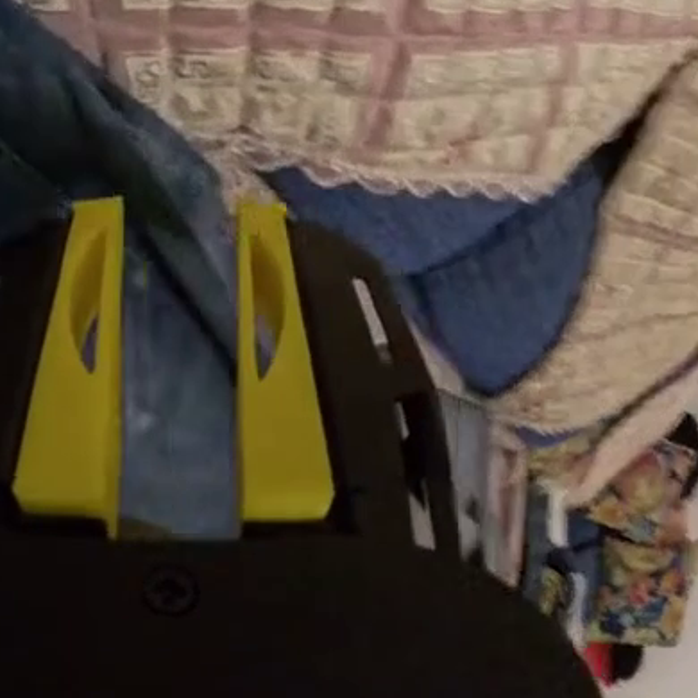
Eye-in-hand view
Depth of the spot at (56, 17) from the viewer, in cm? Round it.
21
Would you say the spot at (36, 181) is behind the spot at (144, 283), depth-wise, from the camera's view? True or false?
false
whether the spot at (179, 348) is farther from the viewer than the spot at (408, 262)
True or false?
false
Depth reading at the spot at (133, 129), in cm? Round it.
27
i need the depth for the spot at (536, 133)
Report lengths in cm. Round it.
43
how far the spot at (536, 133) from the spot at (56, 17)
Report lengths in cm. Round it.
40
